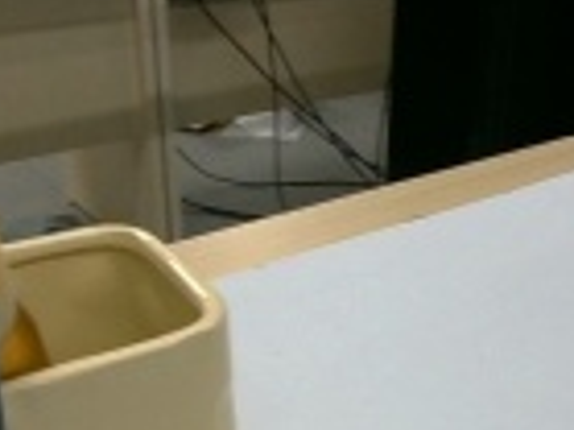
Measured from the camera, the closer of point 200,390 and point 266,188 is point 200,390.
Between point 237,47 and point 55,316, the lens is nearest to point 55,316.
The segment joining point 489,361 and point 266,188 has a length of 1770 millimeters.
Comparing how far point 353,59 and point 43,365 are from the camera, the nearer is point 43,365.
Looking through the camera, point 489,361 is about 417 millimeters away.
